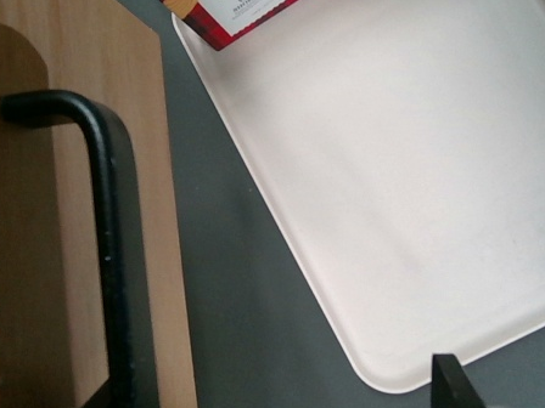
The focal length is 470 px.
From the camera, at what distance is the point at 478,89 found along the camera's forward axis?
0.347 m

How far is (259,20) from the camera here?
0.384 m

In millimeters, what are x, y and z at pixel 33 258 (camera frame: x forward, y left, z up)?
(146, 71, -16)

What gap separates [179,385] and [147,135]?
0.379 ft

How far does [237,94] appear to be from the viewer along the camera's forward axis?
0.397 meters

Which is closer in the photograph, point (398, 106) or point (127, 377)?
point (127, 377)

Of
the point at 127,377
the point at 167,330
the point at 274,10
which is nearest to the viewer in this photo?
the point at 127,377

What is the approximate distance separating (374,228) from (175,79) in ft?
0.698

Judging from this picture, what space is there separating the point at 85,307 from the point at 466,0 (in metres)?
0.343

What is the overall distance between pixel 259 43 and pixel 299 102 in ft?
0.202

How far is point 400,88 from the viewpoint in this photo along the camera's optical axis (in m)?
0.362

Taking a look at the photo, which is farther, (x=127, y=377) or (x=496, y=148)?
(x=496, y=148)

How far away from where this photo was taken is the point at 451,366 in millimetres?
125

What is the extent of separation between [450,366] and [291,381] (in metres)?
0.280

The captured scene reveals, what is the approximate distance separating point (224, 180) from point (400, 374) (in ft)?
0.698

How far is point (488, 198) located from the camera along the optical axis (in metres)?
0.344

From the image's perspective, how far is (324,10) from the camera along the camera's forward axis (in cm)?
37.8

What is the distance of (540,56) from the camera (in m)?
0.335

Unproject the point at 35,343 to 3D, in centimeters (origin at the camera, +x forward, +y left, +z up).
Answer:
(14.2, 6.8, -4.0)

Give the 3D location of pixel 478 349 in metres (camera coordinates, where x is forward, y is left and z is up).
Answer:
(0.342, -0.157, -0.111)

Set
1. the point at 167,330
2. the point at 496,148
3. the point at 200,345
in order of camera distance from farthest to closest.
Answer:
the point at 200,345
the point at 496,148
the point at 167,330

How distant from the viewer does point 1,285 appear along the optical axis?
0.440 feet
